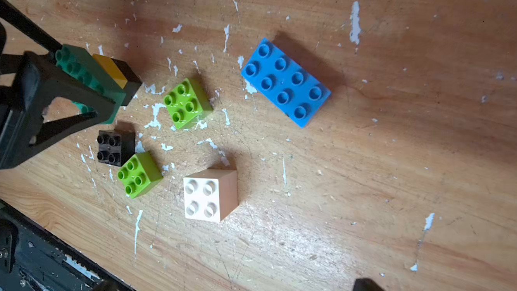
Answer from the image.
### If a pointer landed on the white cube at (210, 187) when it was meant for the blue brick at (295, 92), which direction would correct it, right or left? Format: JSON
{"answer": "right"}

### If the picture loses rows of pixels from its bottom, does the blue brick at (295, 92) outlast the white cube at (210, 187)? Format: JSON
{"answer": "yes"}

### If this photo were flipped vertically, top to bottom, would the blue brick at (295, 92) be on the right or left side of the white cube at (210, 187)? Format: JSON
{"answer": "right"}

